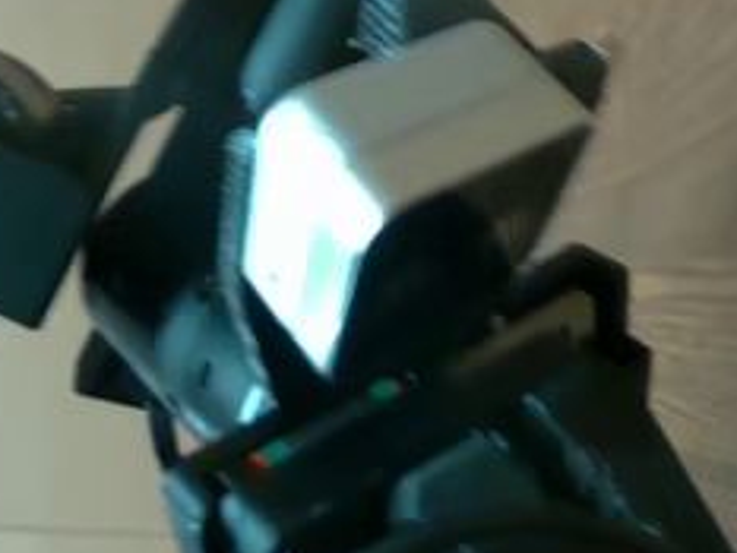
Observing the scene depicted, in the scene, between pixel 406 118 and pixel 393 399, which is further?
pixel 393 399

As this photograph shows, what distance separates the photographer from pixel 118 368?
0.271 m

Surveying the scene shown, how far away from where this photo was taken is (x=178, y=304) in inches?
9.08

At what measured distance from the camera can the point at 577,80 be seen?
0.487 feet

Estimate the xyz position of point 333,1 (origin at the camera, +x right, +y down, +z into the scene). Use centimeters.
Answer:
(-0.8, -6.0, 22.5)

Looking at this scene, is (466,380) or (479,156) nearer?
(479,156)

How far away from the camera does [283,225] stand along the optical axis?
0.466 feet

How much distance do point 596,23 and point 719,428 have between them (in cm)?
22.0

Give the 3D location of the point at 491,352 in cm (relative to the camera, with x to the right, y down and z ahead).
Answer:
(2.2, 1.4, 18.7)

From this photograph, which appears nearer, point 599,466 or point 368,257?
point 368,257

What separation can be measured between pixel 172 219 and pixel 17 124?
0.142 ft

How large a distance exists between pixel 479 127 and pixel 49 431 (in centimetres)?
83.3

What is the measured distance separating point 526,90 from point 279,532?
0.075 m

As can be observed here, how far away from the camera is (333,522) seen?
0.159 metres

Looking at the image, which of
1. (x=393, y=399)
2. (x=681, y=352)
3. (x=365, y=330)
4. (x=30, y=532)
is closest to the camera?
(x=365, y=330)

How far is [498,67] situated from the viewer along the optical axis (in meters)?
0.140

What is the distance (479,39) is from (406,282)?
0.116 feet

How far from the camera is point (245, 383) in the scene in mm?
207

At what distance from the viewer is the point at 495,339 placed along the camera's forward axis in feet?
0.626

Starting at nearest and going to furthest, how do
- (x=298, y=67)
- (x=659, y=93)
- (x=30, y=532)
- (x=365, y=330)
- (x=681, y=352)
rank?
1. (x=365, y=330)
2. (x=298, y=67)
3. (x=681, y=352)
4. (x=659, y=93)
5. (x=30, y=532)

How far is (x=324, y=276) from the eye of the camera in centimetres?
13.8

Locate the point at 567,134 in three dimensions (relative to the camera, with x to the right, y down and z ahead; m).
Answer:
(0.027, -0.019, 0.140)

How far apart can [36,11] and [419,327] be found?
0.850m
